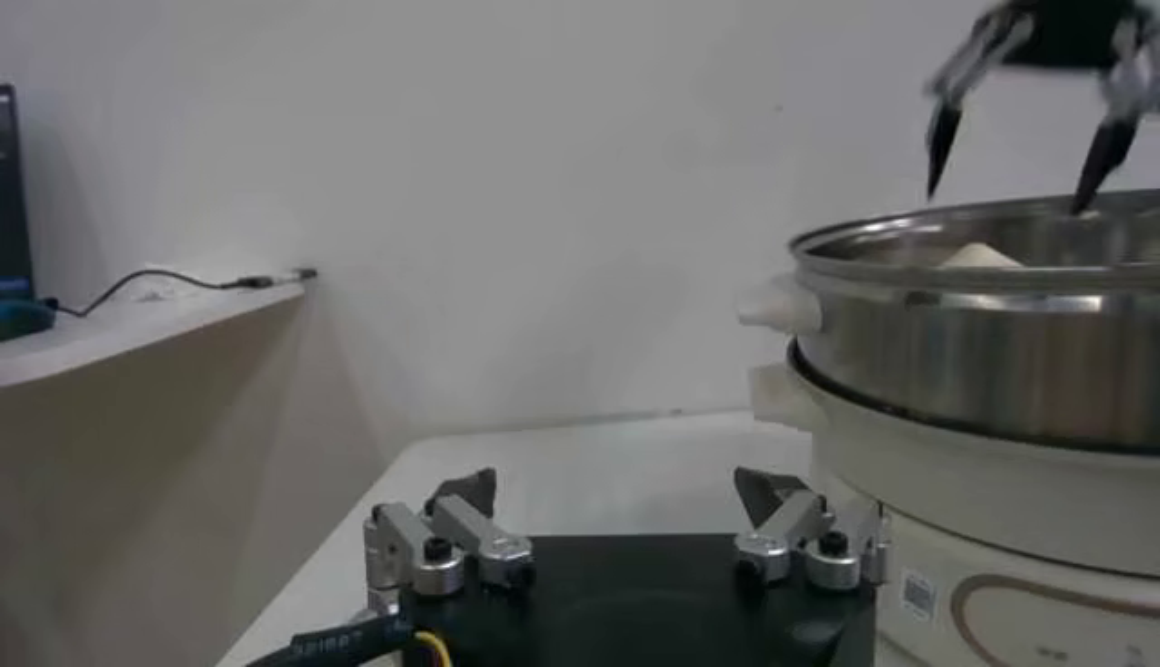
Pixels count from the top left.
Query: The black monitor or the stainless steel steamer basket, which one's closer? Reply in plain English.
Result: That would be the stainless steel steamer basket.
